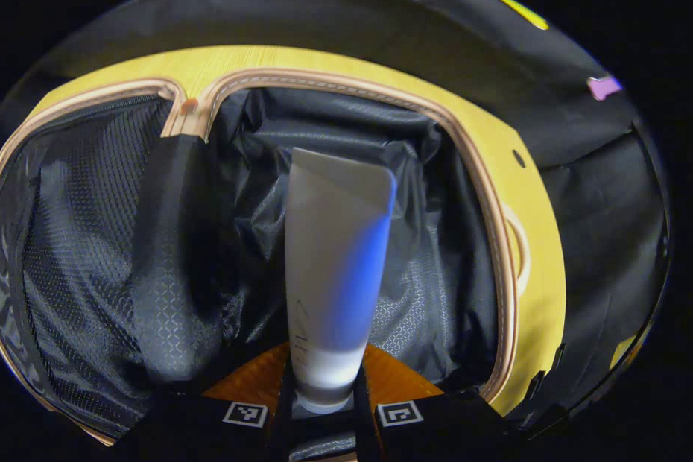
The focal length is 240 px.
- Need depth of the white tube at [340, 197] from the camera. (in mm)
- Estimated at 59 mm.
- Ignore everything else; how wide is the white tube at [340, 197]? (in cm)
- Approximately 3.0 cm.
